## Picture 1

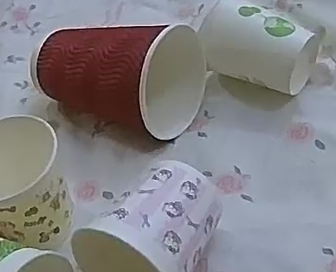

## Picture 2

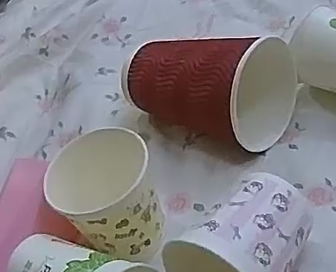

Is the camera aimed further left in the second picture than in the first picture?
yes
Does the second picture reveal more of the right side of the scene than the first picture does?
no
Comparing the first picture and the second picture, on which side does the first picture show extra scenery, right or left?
right
